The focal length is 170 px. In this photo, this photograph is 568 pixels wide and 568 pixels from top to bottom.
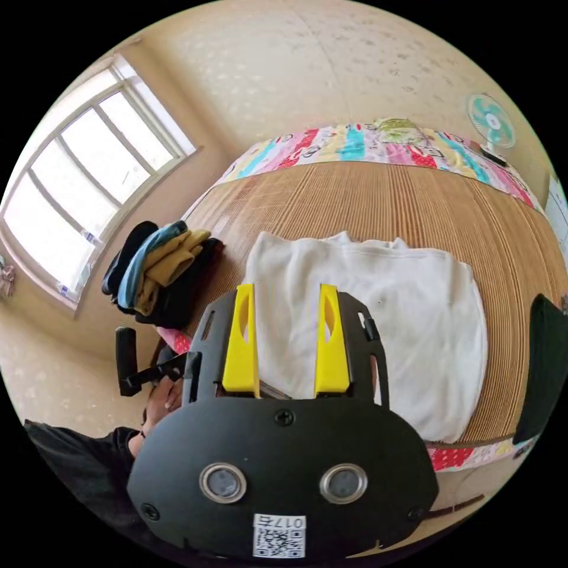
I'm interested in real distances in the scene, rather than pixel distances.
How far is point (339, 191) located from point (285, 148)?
83.4cm

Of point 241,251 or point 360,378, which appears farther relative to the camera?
point 241,251

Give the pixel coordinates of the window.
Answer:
(89,177)

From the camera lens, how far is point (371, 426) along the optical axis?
0.040 meters

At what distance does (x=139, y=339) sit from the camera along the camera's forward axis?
127.0 centimetres

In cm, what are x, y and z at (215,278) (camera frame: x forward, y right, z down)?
(50.8, -22.4, -4.0)

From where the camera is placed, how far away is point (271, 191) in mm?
649

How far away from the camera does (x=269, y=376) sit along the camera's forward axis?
0.296 m

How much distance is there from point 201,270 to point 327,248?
14.30 inches

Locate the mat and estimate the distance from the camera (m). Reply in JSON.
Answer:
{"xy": [385, 196], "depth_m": 0.417}

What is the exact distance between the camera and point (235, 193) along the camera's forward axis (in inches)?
31.04

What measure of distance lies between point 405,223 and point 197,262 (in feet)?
1.930

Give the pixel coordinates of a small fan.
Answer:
[491, 121]

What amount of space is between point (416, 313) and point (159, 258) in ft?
1.941

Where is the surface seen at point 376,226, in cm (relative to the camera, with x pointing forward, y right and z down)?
(37.6, 23.7, -16.5)

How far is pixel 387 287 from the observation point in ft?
0.948

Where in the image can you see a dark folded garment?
(547, 367)

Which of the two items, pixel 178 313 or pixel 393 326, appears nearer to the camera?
pixel 393 326

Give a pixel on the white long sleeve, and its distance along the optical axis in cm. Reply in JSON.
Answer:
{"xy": [378, 313], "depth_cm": 27.6}

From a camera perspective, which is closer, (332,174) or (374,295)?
(374,295)

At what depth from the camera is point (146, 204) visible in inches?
41.79

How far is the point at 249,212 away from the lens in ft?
2.047
